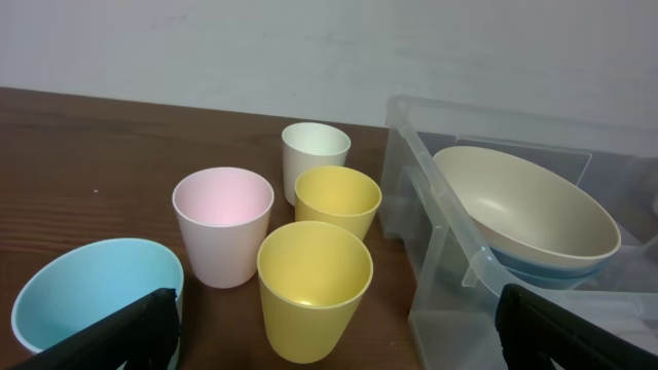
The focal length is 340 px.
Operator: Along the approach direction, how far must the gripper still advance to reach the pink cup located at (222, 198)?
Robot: ~189 mm
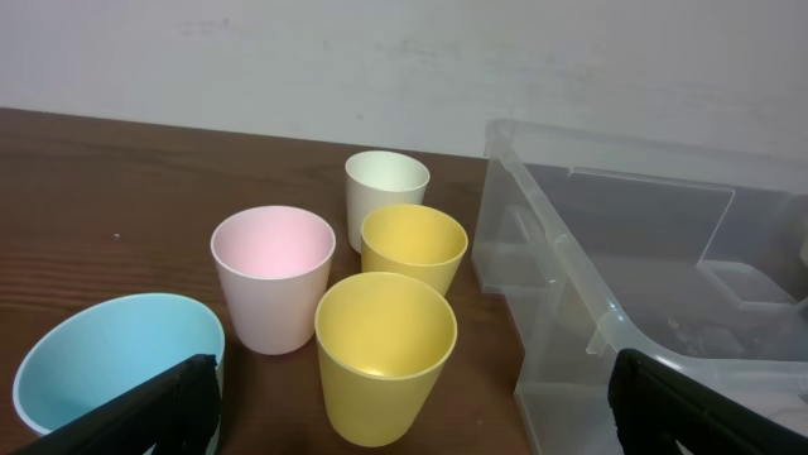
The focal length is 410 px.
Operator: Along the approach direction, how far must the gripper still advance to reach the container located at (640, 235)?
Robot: ~324 mm
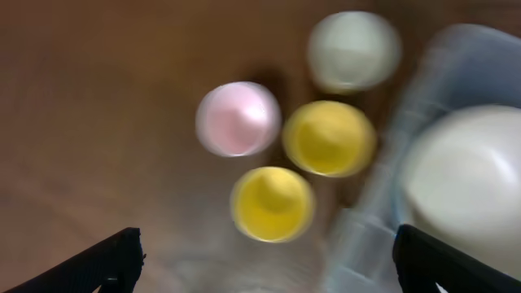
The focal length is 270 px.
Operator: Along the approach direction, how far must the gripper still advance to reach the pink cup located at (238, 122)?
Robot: ~207 mm
